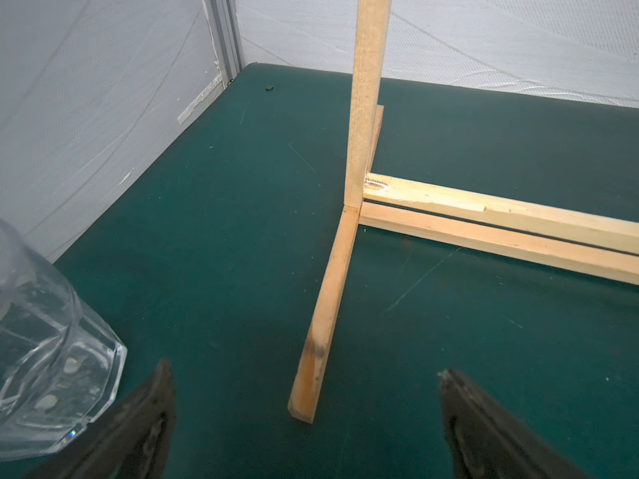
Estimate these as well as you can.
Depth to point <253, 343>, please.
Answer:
16.3 cm.
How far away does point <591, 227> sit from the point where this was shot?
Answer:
16.7 cm.
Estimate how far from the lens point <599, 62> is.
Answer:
31.3 cm.
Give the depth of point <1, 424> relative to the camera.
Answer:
10.5 cm.
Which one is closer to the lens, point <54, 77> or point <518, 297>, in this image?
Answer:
Point <518, 297>.
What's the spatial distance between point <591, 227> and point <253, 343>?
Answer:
21.3 cm.
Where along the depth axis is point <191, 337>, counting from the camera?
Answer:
16.5 cm.
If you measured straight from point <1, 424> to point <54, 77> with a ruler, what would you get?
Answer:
25.3 cm.
